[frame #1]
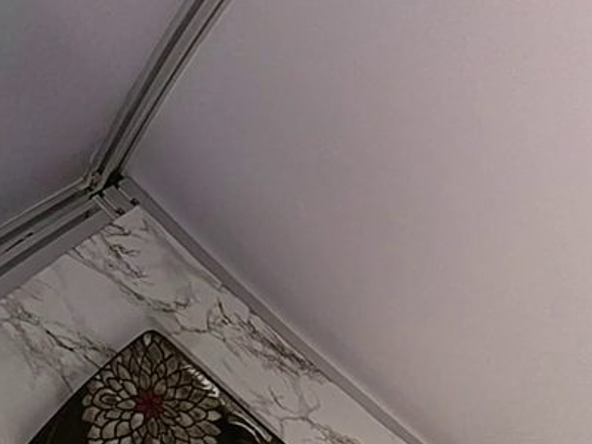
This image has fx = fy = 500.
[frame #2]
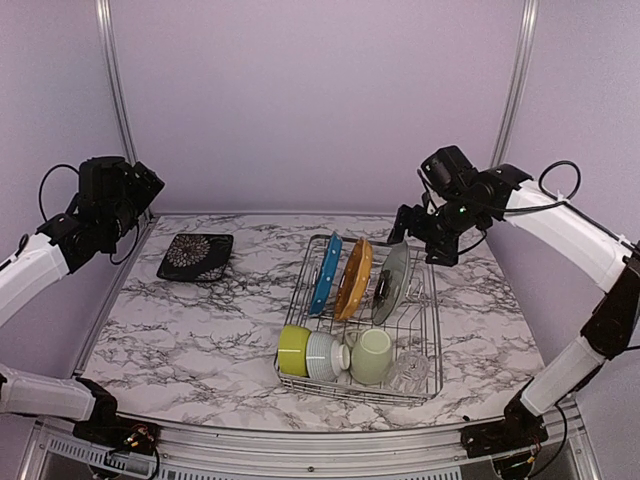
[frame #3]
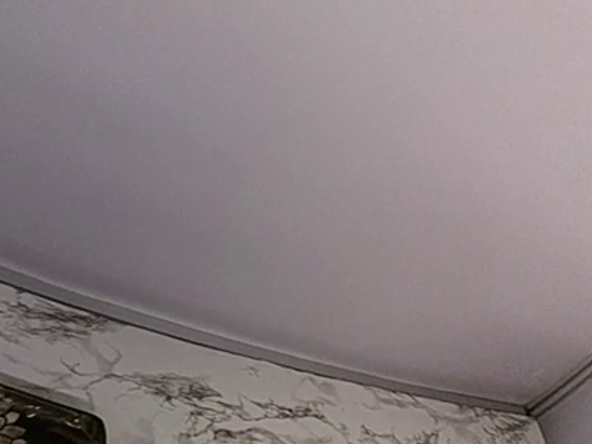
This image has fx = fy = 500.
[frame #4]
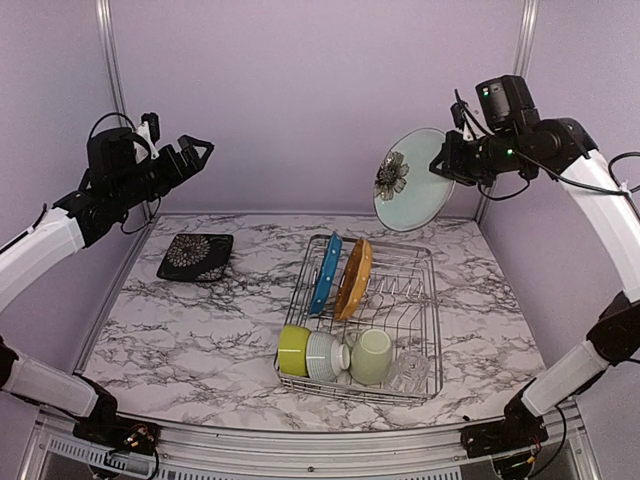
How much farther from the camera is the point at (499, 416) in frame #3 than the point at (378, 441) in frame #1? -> 23.8 centimeters
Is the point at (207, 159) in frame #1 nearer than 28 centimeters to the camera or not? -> no
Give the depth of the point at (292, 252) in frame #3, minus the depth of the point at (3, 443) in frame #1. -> 24.3 centimeters
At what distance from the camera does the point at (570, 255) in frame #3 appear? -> 63.5 centimeters
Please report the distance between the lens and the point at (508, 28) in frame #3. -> 42.9 centimeters
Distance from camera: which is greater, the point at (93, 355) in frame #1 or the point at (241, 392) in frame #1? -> the point at (241, 392) in frame #1
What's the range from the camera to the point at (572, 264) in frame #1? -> 46.3 centimeters
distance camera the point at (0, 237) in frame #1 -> 45.5 centimeters
